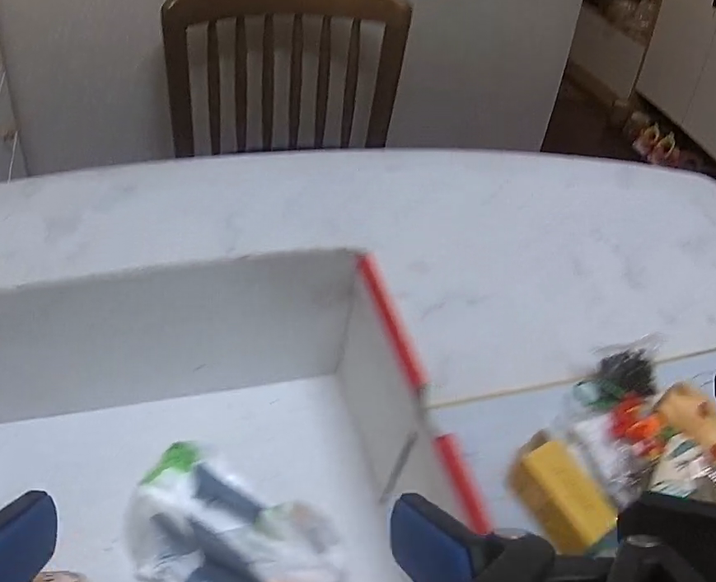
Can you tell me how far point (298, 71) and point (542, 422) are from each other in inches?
35.11

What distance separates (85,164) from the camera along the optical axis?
117.9 centimetres

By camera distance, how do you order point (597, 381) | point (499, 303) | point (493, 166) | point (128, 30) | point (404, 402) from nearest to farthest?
point (404, 402) < point (597, 381) < point (499, 303) < point (493, 166) < point (128, 30)

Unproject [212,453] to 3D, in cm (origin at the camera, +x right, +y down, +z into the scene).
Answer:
(-7.5, 8.5, 30.7)

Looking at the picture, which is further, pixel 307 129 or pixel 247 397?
pixel 307 129

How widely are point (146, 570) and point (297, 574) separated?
0.09 meters

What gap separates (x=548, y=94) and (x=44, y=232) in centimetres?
134.0

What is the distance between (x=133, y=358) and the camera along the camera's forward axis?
0.34 metres

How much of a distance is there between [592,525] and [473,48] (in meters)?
1.21

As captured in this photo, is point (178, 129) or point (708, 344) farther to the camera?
point (178, 129)

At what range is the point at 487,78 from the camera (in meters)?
1.38

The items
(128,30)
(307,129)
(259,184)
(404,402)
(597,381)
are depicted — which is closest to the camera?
(404,402)

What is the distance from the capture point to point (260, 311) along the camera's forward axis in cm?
34.5

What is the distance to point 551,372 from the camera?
448 millimetres

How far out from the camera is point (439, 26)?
4.098ft

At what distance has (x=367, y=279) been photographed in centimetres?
33.1

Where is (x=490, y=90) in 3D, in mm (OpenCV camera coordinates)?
(333, -482, 1411)

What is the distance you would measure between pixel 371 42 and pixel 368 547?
1013 mm

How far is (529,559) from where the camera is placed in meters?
0.09

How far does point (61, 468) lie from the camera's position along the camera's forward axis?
1.052 ft

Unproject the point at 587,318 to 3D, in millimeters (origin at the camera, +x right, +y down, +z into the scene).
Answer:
(197, 19, 499)

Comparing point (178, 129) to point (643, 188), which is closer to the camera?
point (643, 188)

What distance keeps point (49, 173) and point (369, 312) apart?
3.536 feet
